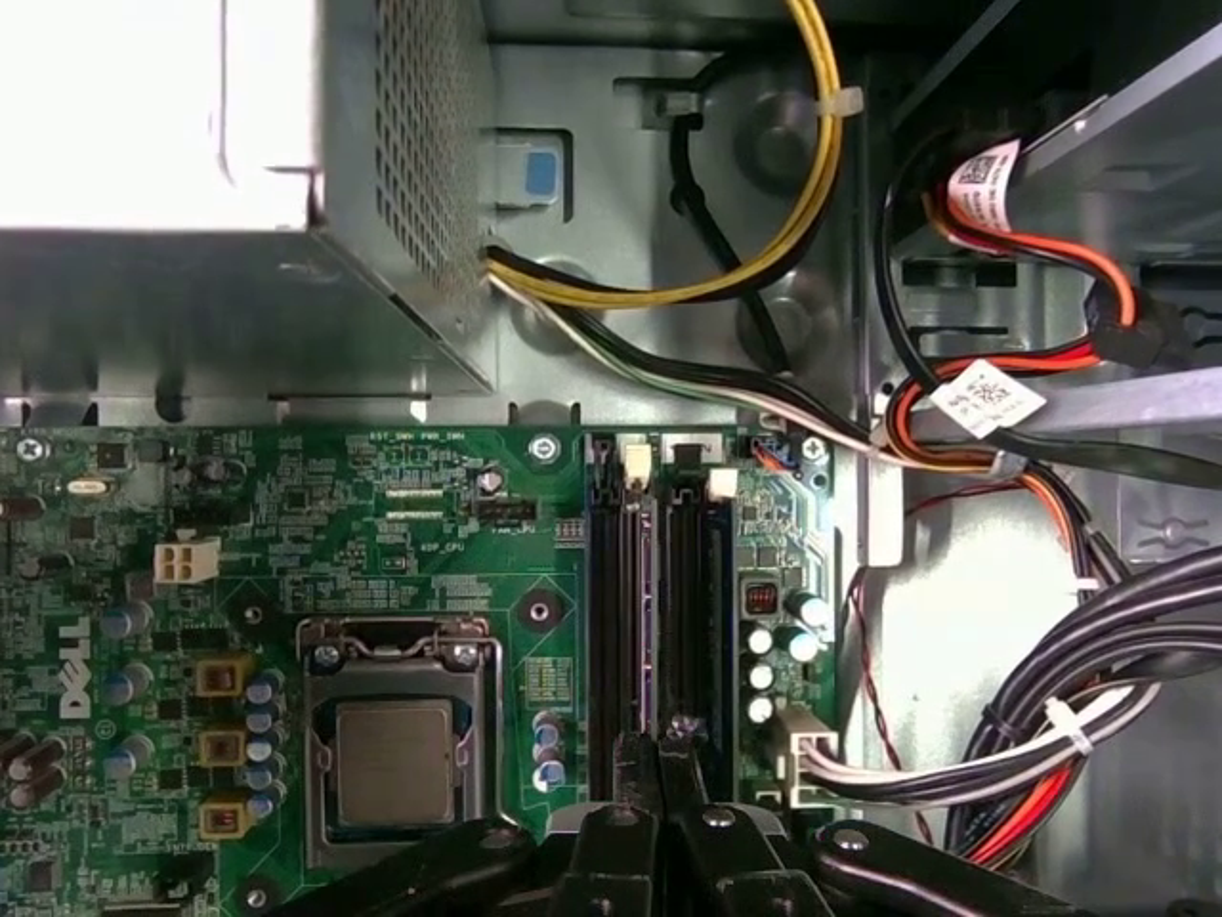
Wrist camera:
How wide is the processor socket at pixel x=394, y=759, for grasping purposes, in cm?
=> 3.0 cm.
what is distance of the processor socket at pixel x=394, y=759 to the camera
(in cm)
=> 19.5 cm.
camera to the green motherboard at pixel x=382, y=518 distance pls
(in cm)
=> 20.1 cm.
